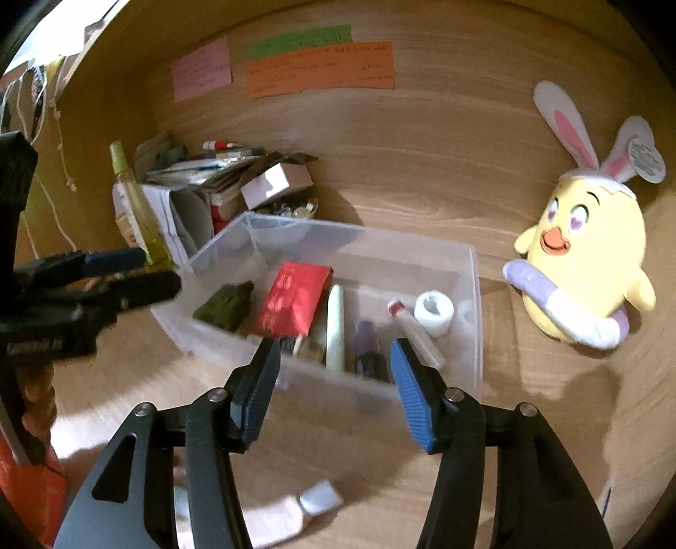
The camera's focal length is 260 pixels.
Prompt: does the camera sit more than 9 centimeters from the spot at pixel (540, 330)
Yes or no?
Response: yes

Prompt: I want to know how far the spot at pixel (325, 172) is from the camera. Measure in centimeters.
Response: around 34.0 centimeters

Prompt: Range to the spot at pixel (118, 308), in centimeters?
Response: around 9.1 centimeters

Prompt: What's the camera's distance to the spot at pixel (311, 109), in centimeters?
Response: around 28.5 centimeters

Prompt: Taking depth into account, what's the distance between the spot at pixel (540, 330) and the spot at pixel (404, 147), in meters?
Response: around 0.267 meters

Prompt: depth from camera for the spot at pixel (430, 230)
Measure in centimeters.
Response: around 33.4 centimeters

